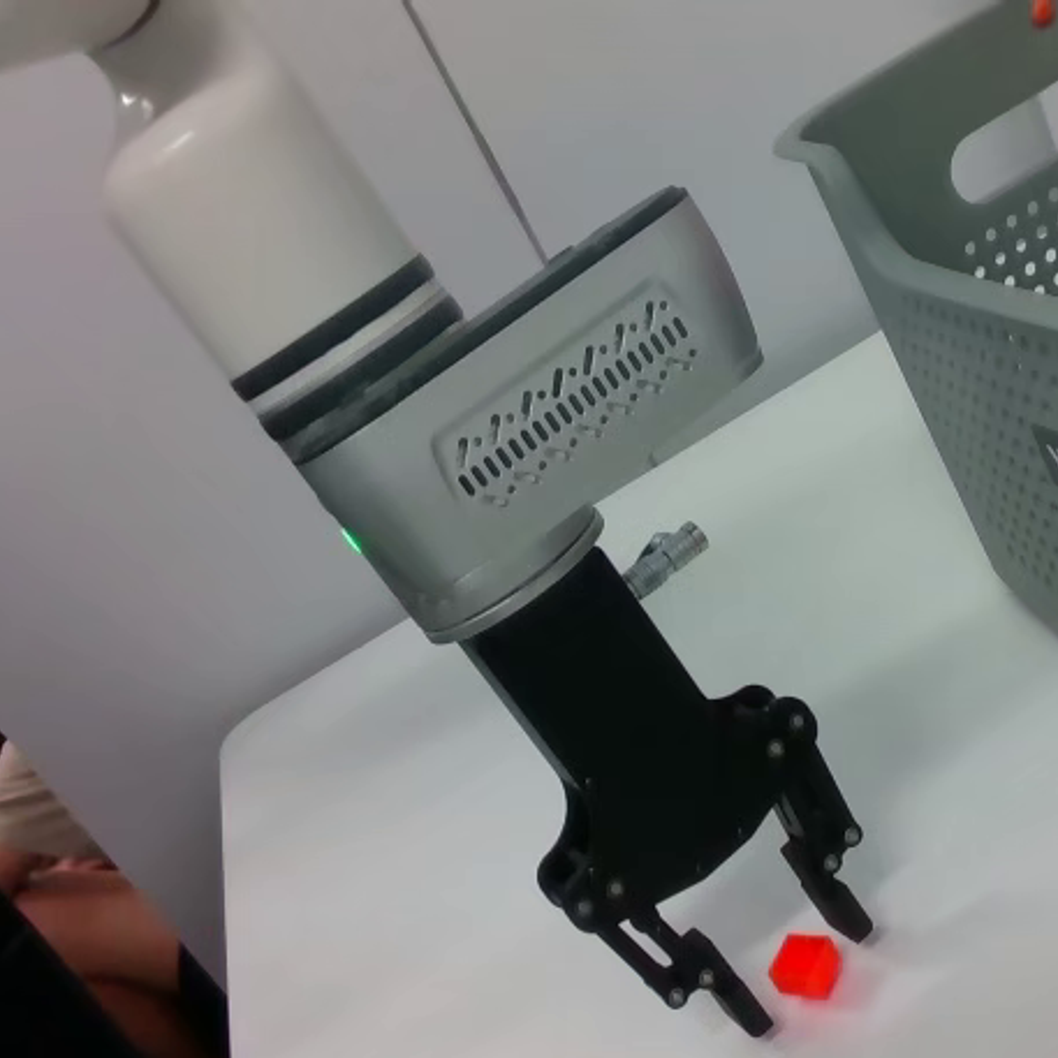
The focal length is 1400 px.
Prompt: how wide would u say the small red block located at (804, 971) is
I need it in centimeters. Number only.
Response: 2.0

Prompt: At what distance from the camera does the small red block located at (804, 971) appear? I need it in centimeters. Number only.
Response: 41.5

